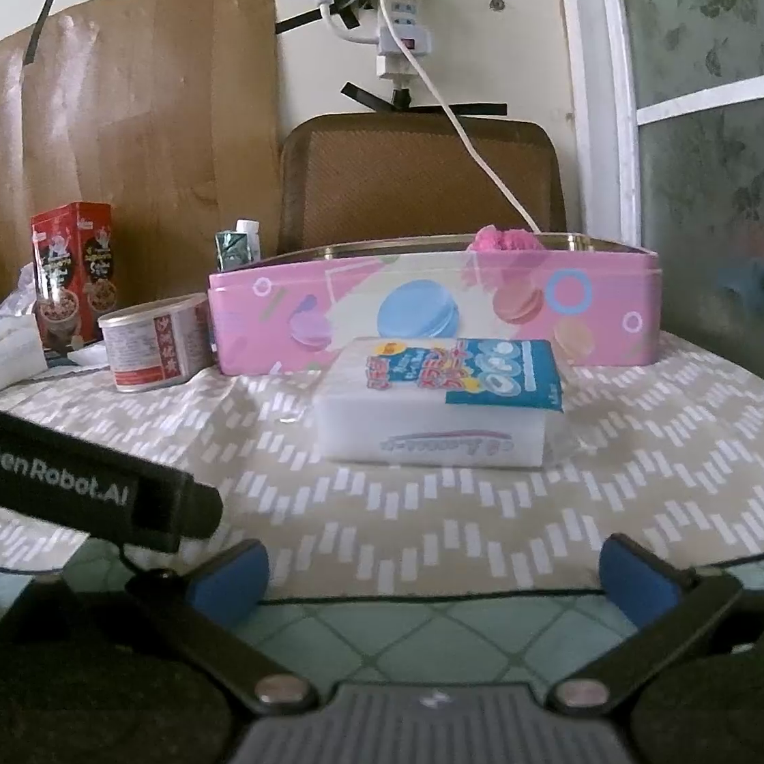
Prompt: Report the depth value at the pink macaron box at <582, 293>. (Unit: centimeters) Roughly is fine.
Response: 27

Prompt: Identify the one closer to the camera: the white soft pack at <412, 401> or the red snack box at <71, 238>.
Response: white soft pack

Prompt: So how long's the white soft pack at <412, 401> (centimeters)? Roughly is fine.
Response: 9

